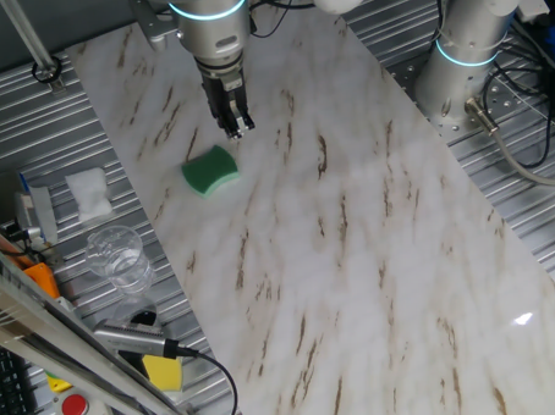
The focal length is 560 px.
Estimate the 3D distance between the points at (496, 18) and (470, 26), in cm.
4.7
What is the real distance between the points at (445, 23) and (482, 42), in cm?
7.6
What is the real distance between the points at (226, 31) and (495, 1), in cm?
47.8
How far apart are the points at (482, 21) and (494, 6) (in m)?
0.039
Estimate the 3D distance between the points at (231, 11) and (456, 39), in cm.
50.2
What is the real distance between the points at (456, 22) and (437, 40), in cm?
8.7
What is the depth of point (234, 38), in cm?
73.0
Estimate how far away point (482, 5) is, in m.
0.952
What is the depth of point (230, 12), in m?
0.694
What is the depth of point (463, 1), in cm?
97.5
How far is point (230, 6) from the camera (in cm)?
68.3
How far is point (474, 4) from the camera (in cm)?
95.9
